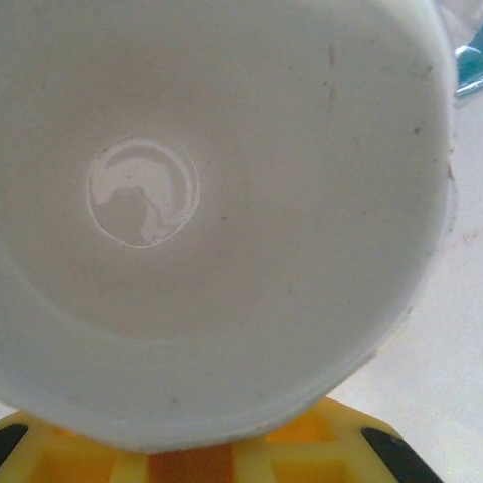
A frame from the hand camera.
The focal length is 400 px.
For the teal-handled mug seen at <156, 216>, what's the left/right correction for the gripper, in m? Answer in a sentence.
With respect to the gripper tips, the lateral displacement of the teal-handled mug seen at <156, 216> is 0.013 m to the left.
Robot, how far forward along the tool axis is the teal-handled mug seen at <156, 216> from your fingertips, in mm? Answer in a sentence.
The approach-axis offset between the TCP and the teal-handled mug seen at <156, 216> is 67 mm.
